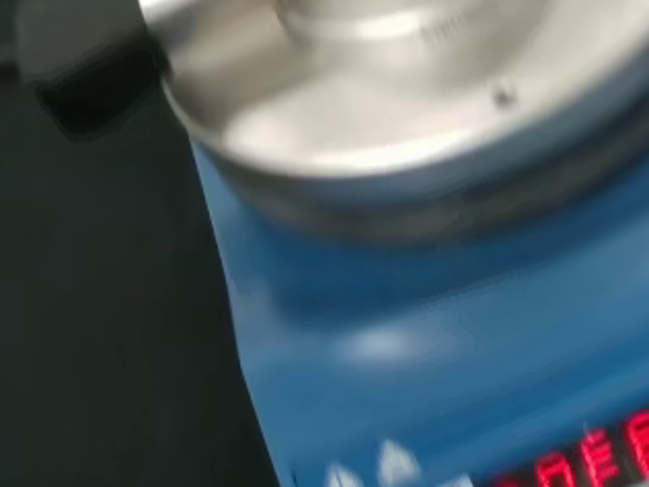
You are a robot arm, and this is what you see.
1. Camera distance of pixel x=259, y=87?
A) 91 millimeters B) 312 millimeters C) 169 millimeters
B
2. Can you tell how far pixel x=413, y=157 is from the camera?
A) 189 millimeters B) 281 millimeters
B
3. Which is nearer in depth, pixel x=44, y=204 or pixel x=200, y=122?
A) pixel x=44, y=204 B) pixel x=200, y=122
B
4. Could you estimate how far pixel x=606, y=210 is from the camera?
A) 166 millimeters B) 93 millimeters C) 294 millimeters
C
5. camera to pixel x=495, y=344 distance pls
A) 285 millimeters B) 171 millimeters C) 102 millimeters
A
